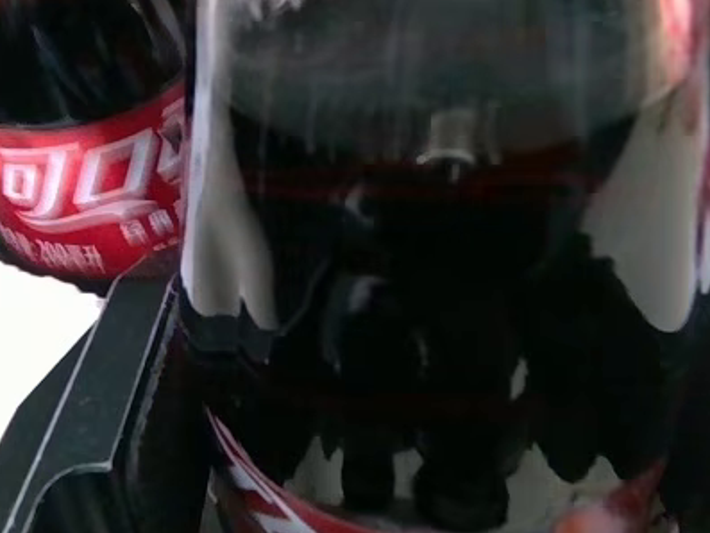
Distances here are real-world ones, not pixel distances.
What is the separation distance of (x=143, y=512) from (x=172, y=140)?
56 millimetres

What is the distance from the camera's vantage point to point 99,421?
60mm

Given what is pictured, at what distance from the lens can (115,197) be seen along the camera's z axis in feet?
0.33

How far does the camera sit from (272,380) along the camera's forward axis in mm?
62

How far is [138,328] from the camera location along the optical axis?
0.226ft

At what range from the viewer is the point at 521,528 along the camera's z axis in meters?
0.06

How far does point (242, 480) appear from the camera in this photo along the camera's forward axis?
71 mm

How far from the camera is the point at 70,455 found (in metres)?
0.06

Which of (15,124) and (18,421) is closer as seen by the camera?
(18,421)

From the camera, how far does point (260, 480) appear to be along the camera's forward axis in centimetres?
6.8

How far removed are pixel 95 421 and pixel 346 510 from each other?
2.3 cm

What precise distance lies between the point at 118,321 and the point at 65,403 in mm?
11

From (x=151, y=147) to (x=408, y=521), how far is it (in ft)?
0.21

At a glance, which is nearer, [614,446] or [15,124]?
[614,446]

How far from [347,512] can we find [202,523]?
0.02 m

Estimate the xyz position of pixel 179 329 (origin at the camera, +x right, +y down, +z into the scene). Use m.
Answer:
(-0.017, 0.006, 0.070)

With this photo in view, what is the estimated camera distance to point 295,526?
0.07m

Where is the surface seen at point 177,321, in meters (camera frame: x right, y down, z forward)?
(-0.018, 0.005, 0.070)

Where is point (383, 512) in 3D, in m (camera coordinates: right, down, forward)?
(0.002, 0.021, 0.063)
